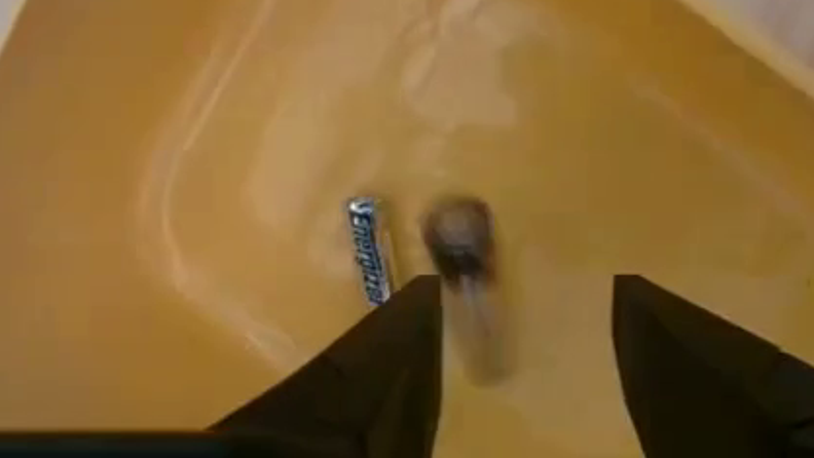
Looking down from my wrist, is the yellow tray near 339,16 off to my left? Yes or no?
Yes
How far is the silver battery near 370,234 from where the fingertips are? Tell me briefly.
I'd put it at 5.9 cm.
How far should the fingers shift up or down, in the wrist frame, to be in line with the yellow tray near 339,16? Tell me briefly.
Offset is 4.4 cm up.
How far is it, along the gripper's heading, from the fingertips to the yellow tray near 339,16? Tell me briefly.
About 6.0 cm, forward only.
